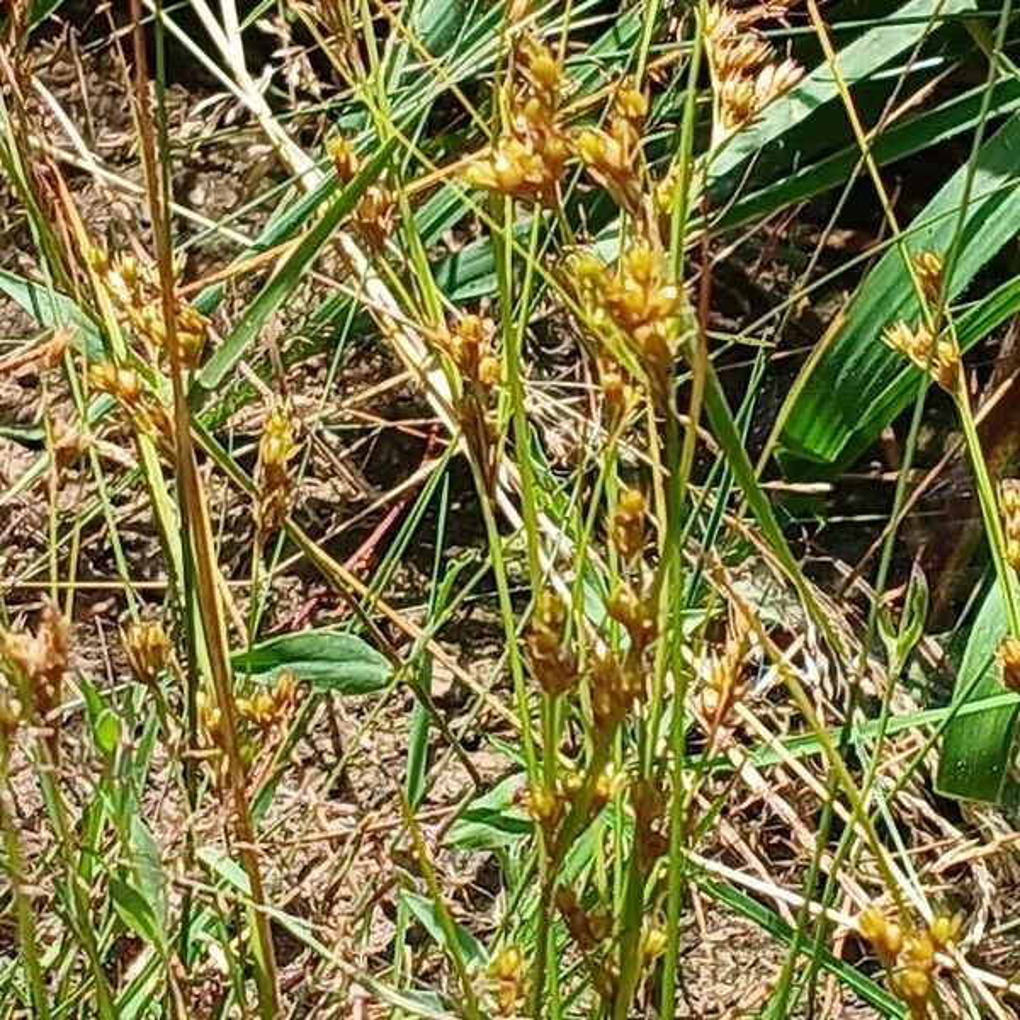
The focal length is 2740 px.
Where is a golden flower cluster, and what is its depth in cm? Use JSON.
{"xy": [475, 385], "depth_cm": 23.9}
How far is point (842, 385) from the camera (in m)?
0.35
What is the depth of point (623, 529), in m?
0.22
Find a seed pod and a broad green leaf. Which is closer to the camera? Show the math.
Seed pod: pixel (147, 650), depth ≈ 24.3 cm
Broad green leaf: pixel (986, 728), depth ≈ 31.5 cm
Comparison: 24.3 < 31.5
Closer to the camera: seed pod
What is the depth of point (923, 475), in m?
0.36
